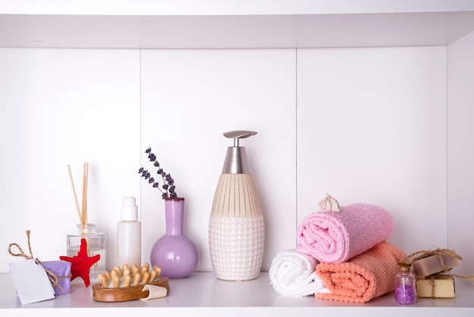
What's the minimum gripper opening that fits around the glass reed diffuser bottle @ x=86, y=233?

0.05 m

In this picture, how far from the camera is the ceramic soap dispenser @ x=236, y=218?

1.27 m

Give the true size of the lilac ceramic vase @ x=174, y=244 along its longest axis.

0.12 m

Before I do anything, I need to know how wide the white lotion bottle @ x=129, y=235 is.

0.04 m

